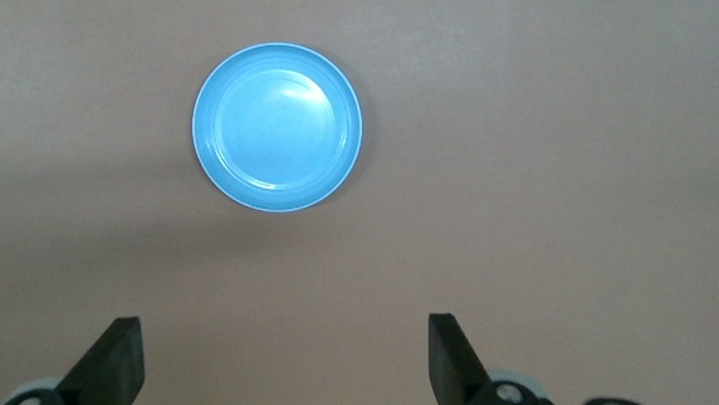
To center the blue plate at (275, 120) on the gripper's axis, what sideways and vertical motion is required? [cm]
left 3.7 cm, up 4.0 cm
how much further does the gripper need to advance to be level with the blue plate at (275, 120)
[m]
0.426 m
